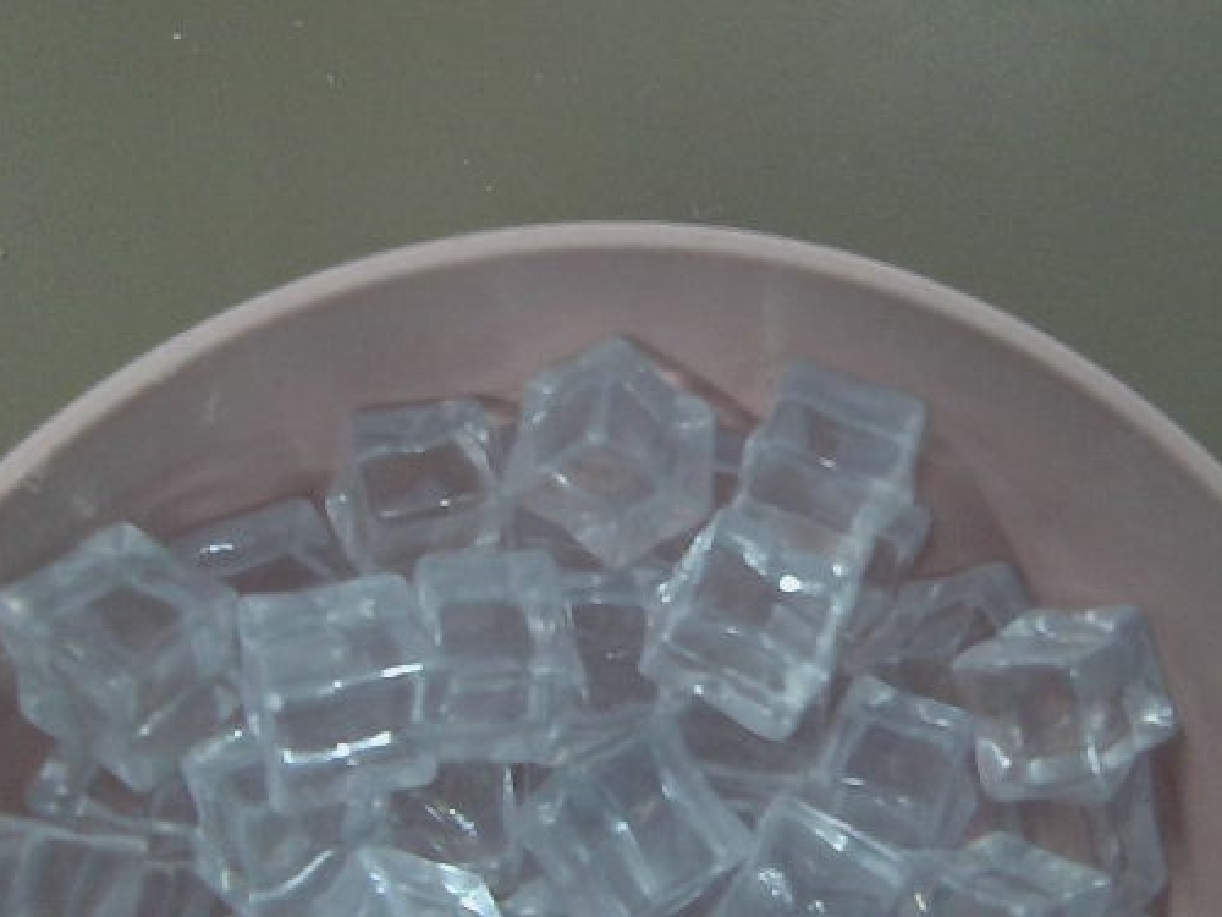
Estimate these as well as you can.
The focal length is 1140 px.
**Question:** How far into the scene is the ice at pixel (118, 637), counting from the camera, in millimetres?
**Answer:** Looks like 146 millimetres.

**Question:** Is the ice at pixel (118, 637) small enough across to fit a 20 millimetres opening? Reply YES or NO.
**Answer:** NO

